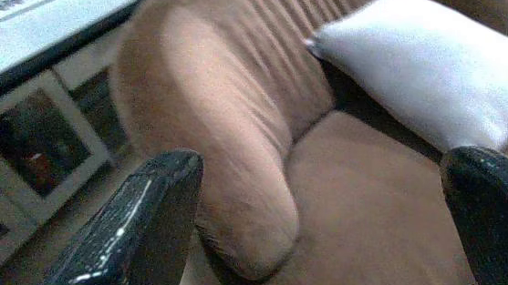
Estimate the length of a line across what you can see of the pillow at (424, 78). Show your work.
Physical size ≈ 22.3 cm
Endpoints: (402, 122), (459, 13)
Size in pixels = √((459 − 402)² + (122 − 13)²) = 123 px
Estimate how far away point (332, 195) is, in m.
0.630
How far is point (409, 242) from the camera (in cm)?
52.0
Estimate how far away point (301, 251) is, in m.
0.570
